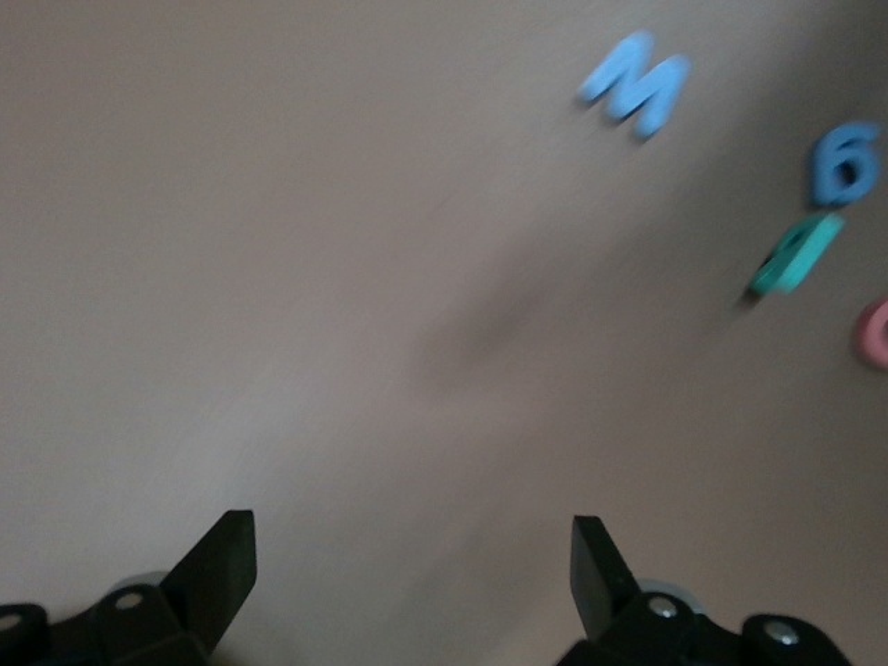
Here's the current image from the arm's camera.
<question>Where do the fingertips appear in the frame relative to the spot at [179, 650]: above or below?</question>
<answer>above</answer>
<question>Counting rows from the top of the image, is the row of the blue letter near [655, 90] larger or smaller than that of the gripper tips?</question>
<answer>smaller</answer>
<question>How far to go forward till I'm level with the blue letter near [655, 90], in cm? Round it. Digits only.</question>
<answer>8</answer>
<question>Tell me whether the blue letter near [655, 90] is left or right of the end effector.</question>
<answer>right</answer>
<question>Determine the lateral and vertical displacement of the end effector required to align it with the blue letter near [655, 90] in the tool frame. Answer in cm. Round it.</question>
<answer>10 right / 16 up</answer>
